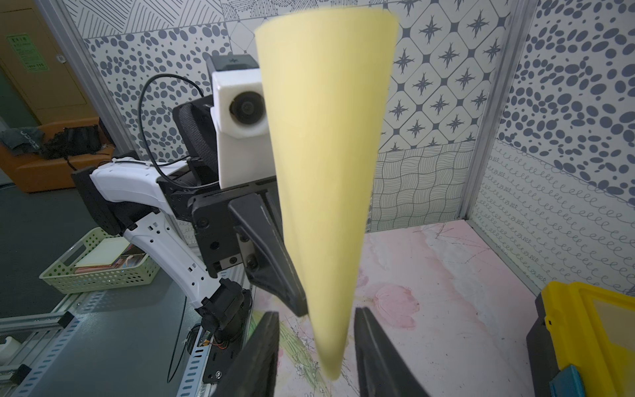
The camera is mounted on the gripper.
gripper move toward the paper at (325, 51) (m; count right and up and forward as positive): [0.00, 0.09, -0.01]
